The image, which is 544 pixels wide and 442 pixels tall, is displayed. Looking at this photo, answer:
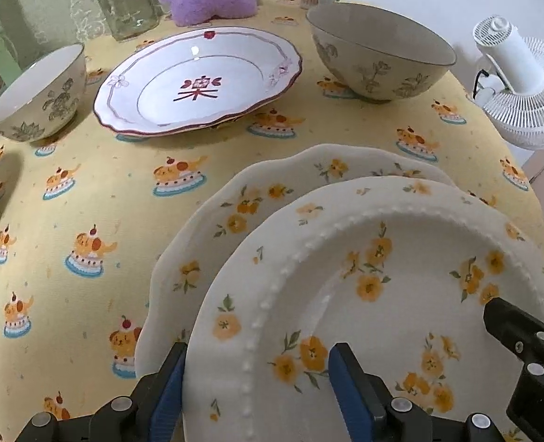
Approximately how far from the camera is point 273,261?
117 mm

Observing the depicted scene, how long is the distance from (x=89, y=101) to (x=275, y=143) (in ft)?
0.743

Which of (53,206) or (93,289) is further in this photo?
(53,206)

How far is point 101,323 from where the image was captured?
0.143m

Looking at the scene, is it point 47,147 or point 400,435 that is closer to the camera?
point 400,435

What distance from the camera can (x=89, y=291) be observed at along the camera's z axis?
0.153 m

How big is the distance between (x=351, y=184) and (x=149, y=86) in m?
0.219

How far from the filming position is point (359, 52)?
0.167 m

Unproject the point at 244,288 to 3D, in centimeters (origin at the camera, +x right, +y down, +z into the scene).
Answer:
(-1.1, 2.6, 11.0)

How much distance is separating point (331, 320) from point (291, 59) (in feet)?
0.668

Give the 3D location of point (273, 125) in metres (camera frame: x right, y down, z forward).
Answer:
(0.002, -0.075, 0.216)

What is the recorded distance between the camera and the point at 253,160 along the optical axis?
0.198 m

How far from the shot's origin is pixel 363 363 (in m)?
0.115

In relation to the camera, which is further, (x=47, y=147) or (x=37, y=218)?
(x=47, y=147)

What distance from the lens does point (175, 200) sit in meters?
0.183

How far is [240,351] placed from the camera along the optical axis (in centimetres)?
9.6

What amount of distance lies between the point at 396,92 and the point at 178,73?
0.198 m

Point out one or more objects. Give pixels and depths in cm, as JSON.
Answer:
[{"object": "red-trimmed plate", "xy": [200, 82], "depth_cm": 24.2}, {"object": "large leaf-pattern bowl", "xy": [378, 57], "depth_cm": 16.4}, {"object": "yellow tablecloth", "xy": [68, 207], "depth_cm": 18.5}, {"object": "scalloped yellow-flower plate", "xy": [256, 198], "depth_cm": 14.9}]
